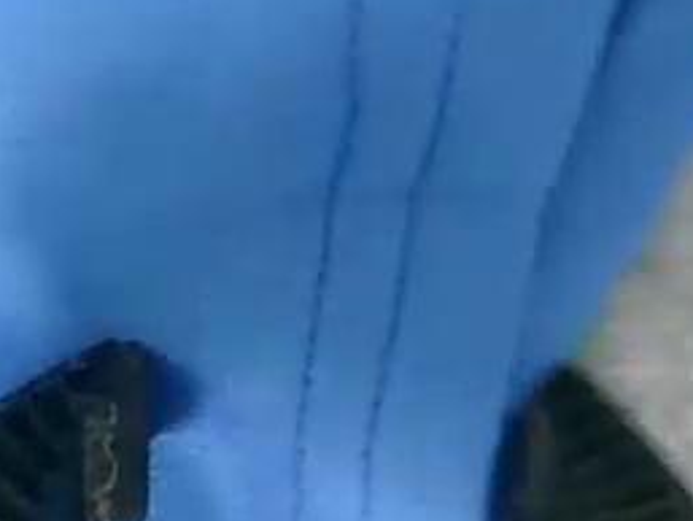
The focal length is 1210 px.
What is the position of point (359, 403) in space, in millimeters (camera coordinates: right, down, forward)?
(1, 14, 122)

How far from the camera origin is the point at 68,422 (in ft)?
0.377

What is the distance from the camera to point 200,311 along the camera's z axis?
0.119 metres

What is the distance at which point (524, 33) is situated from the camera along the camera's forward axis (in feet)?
0.333

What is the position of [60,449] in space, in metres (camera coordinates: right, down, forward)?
(-0.026, 0.018, 0.112)

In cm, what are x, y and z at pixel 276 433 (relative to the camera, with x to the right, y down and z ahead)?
(-0.7, 1.8, 12.6)

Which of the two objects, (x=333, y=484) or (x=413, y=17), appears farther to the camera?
(x=333, y=484)

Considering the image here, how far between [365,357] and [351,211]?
0.052 ft

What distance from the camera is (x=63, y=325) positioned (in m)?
0.122

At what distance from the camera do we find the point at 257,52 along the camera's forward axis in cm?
10.4

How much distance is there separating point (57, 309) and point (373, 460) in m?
0.035

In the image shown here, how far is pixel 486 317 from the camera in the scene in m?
0.116

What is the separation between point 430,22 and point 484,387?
0.037 metres

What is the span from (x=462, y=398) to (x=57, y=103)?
48mm

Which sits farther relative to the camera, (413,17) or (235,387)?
(235,387)

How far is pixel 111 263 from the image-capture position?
117 mm

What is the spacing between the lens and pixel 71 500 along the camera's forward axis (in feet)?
0.374

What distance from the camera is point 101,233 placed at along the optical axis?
115 millimetres

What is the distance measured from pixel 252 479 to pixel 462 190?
0.134 feet

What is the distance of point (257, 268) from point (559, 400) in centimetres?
3.1
